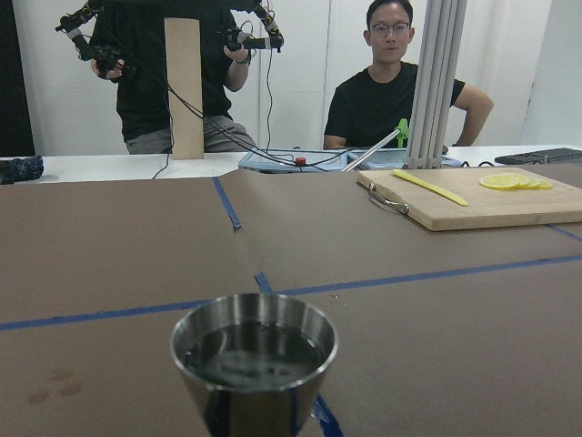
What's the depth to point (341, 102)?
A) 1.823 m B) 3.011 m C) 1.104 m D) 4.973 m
A)
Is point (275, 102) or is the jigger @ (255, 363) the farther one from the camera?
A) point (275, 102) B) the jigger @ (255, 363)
A)
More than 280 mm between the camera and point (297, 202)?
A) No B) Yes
B)
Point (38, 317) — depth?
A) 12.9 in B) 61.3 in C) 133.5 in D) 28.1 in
A)
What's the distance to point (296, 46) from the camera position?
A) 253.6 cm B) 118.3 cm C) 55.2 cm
A)
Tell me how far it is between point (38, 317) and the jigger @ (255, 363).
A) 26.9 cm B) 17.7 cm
A)
